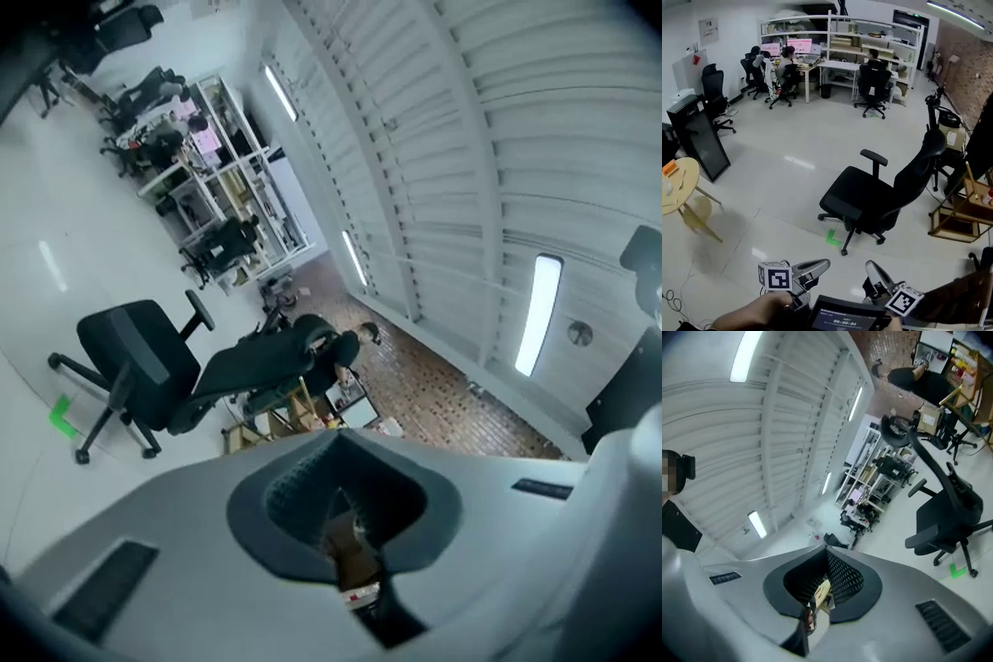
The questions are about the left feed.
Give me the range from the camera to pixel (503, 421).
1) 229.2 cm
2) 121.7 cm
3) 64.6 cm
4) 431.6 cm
1
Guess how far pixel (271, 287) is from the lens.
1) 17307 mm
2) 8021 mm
2
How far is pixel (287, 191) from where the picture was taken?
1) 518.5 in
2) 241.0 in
2
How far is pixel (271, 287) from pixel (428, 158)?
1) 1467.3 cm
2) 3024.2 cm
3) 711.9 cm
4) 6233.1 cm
3
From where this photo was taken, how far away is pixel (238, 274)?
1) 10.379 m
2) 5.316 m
2
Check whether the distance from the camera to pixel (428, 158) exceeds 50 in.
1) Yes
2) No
1
